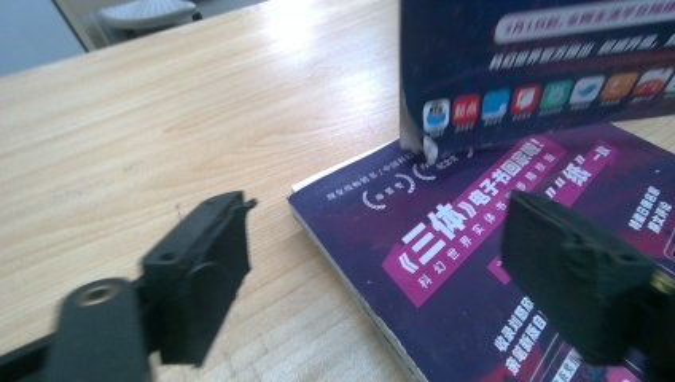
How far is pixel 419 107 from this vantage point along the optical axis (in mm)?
166

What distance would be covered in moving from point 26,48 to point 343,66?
1.338 m

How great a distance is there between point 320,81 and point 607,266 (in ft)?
0.866

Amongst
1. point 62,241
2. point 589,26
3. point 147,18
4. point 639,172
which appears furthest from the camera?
point 147,18

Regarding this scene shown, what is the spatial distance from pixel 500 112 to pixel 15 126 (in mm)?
361

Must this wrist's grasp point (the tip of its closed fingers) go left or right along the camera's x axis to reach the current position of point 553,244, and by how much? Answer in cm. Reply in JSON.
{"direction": "right", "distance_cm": 3.8}

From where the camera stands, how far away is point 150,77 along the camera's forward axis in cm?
31.8

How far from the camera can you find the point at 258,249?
19.2 centimetres

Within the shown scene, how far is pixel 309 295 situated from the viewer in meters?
0.174

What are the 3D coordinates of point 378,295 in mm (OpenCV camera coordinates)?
(17, 43, 143)

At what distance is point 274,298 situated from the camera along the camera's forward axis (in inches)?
6.81

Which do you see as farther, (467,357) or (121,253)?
(121,253)

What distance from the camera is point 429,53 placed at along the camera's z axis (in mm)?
148

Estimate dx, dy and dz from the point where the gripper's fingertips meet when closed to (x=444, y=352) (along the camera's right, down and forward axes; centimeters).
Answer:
(3.0, 5.2, 1.4)

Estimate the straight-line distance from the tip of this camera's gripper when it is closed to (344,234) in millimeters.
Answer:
50

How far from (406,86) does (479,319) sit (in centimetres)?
10.5

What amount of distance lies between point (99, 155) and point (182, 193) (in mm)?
84

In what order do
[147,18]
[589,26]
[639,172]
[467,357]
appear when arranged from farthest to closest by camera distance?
[147,18] > [639,172] > [589,26] > [467,357]

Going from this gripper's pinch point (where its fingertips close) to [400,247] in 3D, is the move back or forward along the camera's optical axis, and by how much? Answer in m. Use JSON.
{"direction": "forward", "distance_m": 0.043}

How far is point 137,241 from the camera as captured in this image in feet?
0.654

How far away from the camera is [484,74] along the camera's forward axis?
15.9 centimetres

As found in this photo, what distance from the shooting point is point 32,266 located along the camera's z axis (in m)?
0.192

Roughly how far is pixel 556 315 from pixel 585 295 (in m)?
0.012

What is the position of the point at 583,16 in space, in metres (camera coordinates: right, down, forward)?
(0.104, -0.074, 0.146)

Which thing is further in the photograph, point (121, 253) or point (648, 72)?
point (121, 253)

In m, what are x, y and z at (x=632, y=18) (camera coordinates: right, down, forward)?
(0.127, -0.075, 0.149)

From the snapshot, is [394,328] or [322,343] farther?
[322,343]
